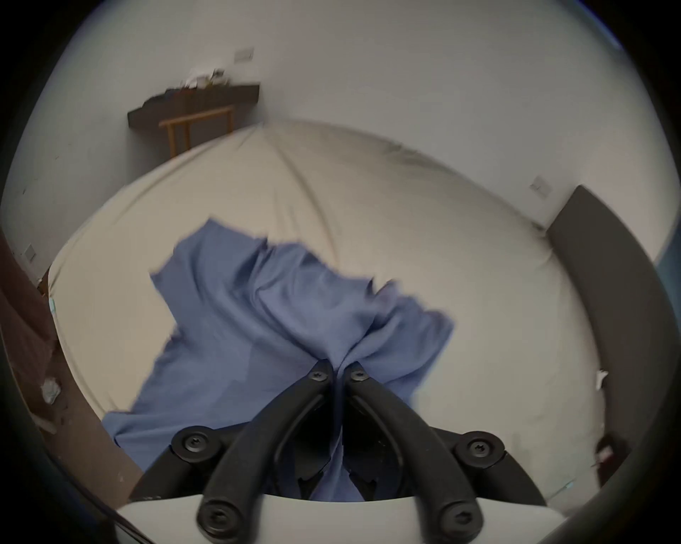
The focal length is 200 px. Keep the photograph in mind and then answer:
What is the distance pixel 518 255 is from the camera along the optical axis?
53.6cm

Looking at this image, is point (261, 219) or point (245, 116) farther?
point (245, 116)

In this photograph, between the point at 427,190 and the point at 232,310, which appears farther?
the point at 427,190

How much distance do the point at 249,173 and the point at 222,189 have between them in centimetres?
10.5

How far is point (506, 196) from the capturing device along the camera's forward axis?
96.2 centimetres

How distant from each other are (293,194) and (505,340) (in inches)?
21.69

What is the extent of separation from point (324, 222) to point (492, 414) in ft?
1.495

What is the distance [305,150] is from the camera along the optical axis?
0.655 metres

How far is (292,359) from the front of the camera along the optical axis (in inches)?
7.26

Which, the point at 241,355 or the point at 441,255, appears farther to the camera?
the point at 441,255

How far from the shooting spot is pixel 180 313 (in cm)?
19.5

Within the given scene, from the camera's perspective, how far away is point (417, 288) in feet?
1.087

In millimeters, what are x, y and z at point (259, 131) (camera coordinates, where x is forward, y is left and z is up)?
(781, 397, 692)

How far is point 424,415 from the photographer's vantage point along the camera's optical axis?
19.9cm

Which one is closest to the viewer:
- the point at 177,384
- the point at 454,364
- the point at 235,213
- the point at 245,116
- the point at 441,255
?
the point at 177,384

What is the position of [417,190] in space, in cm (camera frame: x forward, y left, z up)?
(61.1, -25.7, 27.6)

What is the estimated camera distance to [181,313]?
195 mm

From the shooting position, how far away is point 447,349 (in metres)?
0.266

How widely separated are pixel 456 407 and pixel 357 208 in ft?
1.402

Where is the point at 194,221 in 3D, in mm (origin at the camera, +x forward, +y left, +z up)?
(325, 292, 103)

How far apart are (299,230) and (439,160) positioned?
1.108 m

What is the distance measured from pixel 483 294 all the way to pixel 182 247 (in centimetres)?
56.4

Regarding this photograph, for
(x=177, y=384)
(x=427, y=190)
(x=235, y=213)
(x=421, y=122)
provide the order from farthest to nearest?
(x=421, y=122)
(x=427, y=190)
(x=235, y=213)
(x=177, y=384)
